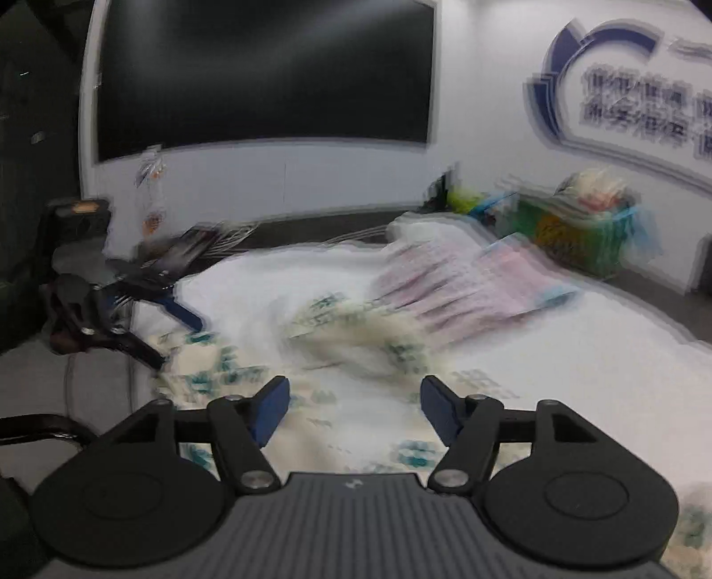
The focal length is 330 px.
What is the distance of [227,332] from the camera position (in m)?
0.334

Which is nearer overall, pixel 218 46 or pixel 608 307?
pixel 608 307

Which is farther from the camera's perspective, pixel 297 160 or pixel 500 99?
pixel 500 99

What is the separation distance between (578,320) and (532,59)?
2.784 m

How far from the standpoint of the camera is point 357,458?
0.204m

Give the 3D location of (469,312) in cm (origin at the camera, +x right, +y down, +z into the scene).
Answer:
(11.9, 1.0, 34.1)

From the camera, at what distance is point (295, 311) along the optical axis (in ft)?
1.242

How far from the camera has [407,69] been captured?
201.0 centimetres

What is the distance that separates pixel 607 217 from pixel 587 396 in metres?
0.465

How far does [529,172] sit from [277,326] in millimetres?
2714

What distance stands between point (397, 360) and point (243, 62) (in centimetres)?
193.7

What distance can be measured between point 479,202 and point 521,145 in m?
2.014

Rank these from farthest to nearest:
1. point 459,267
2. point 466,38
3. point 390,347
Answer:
point 466,38 > point 459,267 > point 390,347

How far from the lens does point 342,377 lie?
0.282 meters

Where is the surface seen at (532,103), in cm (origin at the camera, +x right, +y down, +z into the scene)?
(143.8, -164.8, 208.8)

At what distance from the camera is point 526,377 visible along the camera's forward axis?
0.291m

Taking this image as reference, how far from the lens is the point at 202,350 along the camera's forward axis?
27.2cm

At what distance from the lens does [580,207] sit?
1.828 ft

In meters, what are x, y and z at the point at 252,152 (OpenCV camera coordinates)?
(-0.623, -0.889, 1.745)

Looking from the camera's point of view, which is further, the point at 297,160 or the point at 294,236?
the point at 297,160

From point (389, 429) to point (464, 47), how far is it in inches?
123.63

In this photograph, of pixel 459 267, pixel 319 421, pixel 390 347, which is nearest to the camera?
pixel 319 421

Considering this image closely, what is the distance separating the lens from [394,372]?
0.280m
